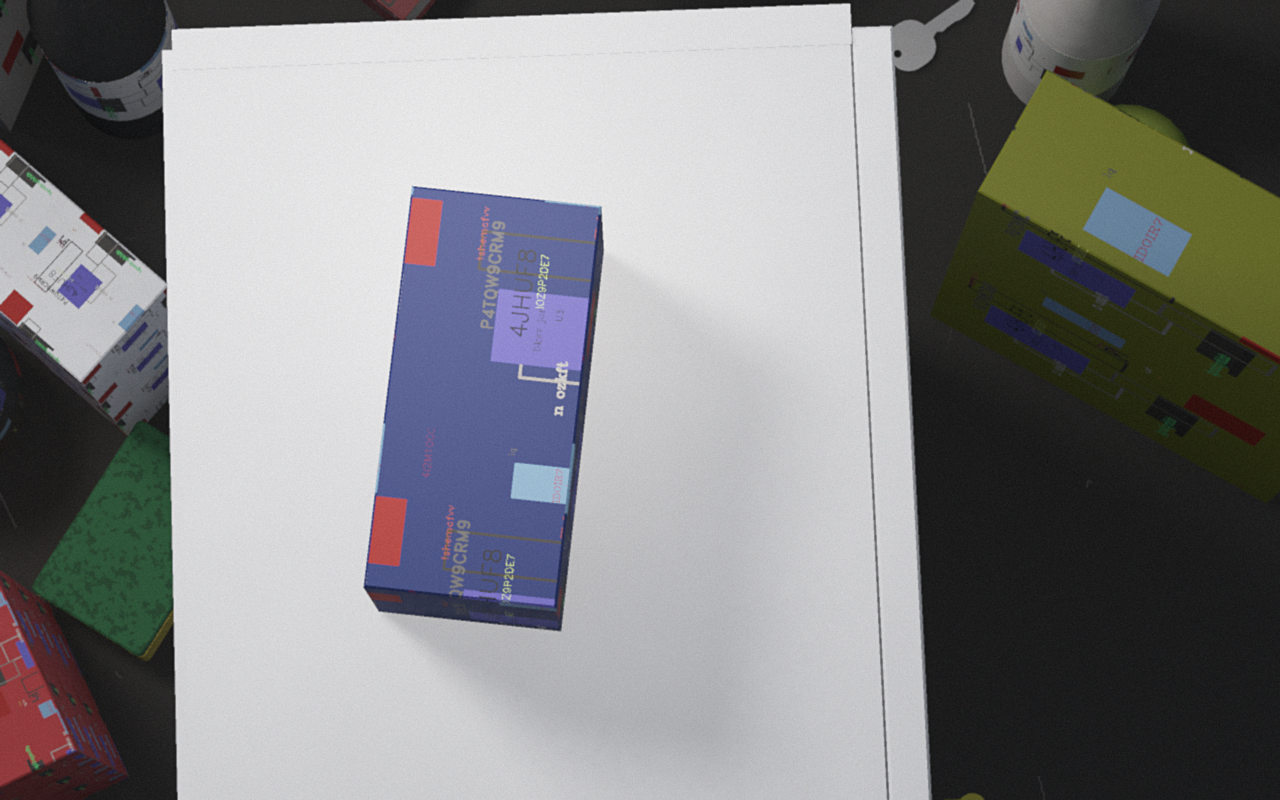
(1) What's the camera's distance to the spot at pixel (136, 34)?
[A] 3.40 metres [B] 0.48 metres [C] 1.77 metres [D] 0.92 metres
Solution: C
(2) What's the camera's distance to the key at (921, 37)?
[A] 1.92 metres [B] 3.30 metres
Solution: A
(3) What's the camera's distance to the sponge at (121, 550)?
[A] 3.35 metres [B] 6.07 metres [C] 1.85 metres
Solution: C
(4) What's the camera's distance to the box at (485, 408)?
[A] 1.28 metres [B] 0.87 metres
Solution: A
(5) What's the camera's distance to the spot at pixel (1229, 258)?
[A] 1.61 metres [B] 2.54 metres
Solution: A
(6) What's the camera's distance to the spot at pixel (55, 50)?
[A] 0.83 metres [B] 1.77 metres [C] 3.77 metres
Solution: B
